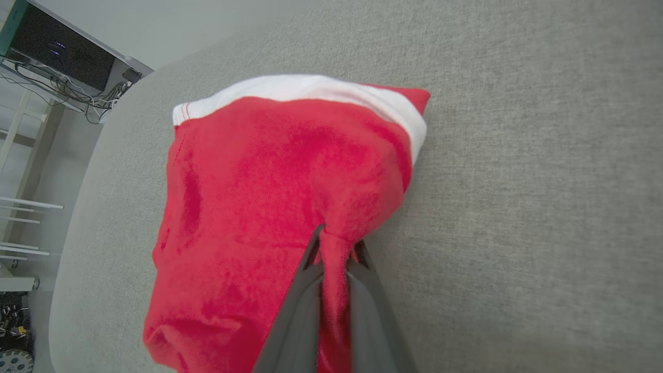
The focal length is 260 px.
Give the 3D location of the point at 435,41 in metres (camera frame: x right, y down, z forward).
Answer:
(0.066, -0.103, 0.158)

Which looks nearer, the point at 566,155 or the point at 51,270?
the point at 566,155

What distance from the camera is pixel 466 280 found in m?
0.11

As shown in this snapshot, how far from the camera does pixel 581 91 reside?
11.2cm

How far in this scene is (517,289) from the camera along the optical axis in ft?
0.33

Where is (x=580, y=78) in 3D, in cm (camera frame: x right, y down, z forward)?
(11.8, -6.0, 11.4)

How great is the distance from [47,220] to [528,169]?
213.0 cm

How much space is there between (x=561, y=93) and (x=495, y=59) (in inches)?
1.53

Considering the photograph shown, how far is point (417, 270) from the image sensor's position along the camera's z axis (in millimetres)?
125

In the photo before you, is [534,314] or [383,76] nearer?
[534,314]

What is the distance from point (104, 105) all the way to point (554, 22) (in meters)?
1.75

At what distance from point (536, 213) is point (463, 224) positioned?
2.9cm

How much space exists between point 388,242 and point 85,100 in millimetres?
1914

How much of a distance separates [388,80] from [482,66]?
5.4 centimetres

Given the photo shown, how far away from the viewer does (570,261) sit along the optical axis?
0.09 meters

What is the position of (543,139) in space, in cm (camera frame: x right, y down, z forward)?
(9.8, -3.0, 11.4)

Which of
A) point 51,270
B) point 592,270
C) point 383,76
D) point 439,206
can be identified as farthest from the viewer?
point 51,270

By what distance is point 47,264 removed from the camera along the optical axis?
1.27 m

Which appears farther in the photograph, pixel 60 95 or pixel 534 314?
pixel 60 95

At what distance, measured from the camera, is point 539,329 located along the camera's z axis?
92 mm

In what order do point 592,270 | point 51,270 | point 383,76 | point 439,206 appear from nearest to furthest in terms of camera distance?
point 592,270, point 439,206, point 383,76, point 51,270

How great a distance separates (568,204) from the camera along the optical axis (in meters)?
0.10

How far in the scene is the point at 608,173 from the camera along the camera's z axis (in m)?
0.10
